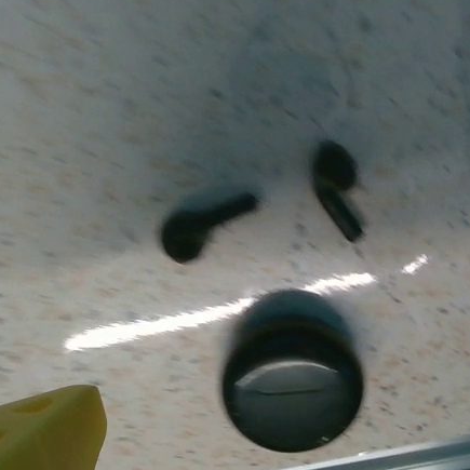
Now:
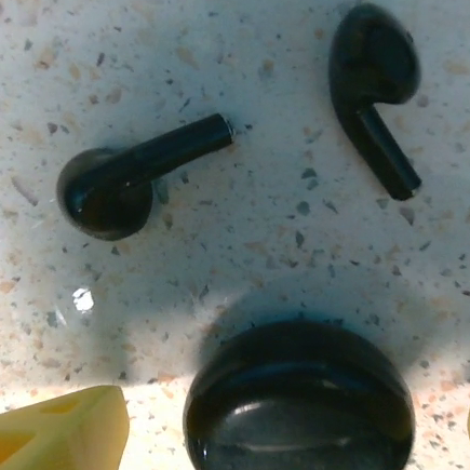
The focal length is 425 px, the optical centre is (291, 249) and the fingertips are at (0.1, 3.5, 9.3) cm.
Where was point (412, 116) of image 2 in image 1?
[358, 195]
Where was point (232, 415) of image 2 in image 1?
[252, 372]
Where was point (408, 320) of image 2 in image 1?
[360, 318]
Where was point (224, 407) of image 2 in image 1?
[247, 368]
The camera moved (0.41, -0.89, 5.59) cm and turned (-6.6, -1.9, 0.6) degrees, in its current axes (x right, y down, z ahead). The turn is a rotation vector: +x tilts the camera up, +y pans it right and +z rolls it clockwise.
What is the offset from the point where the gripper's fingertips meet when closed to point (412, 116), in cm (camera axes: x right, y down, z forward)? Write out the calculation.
Same point in image 1: (358, 195)
Lens distortion: small
With the camera's turn undone = (358, 195) rotated by (6.6, 1.9, -0.6) degrees = (373, 143)
Shift in x = 373 - 412 = -39 px
Pixels from centre = 373 - 291 = 82 px
Depth = (focal length * move right - pixels from centre * move ahead) / shift = (425 * 0.41 - 82 * 5.59) / (-39) = (174.25 - 458.38) / (-39) = -284.13 / (-39) = 7.3 cm
Right of the camera = (x - centre x) * depth / focal length = (412 - 291) * 7.3 / 425 = 2.1 cm
Down from the camera = (y - centre y) * depth / focal length = (116 - 249) * 7.3 / 425 = -2.3 cm
Offset = (right, down, depth) - fingertips = (2.1, -2.3, 7.3) - (0.1, 3.5, 9.3) = (2.0, -5.8, -2.0) cm
Is that point where the fingertips would close? no
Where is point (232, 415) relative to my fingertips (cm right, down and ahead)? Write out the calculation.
Same point in image 1: (252, 372)
Lens distortion: small
With the camera's turn undone = (252, 372) rotated by (6.6, 1.9, -0.6) degrees = (268, 321)
Shift in y = 321 - 415 = -94 px
Pixels from centre = 321 - 249 = 72 px
Depth = (focal length * move down - pixels from centre * move ahead) / shift = (425 * (-0.89) - 72 * 5.59) / (-94) = (-378.25 - 402.48) / (-94) = -780.73 / (-94) = 8.3 cm
Right of the camera = (x - centre x) * depth / focal length = (232 - 291) * 8.3 / 425 = -1.2 cm
Down from the camera = (y - centre y) * depth / focal length = (415 - 249) * 8.3 / 425 = 3.2 cm
Offset = (right, down, depth) - fingertips = (-1.2, 3.2, 8.3) - (0.1, 3.5, 9.3) = (-1.3, -0.3, -1.0) cm
Is that point where the fingertips would close? yes
